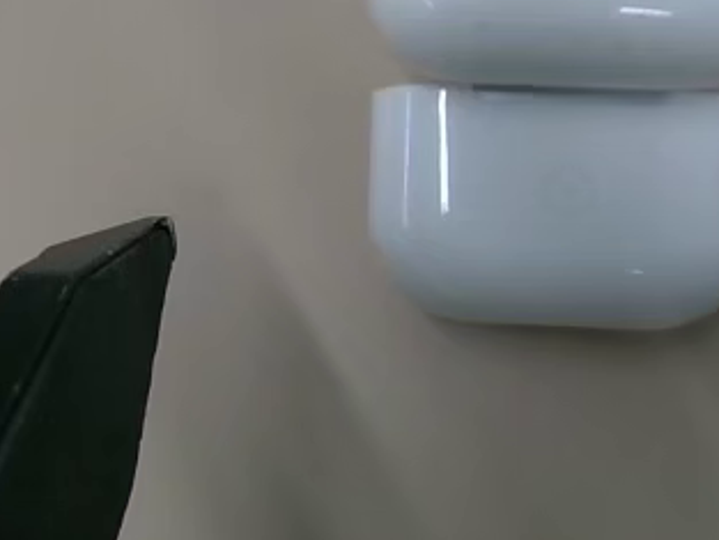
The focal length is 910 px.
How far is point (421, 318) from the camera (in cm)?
11.9
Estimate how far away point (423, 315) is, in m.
0.119
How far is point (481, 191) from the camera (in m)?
0.102
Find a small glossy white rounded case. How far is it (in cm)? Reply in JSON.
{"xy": [527, 207], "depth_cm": 10.1}
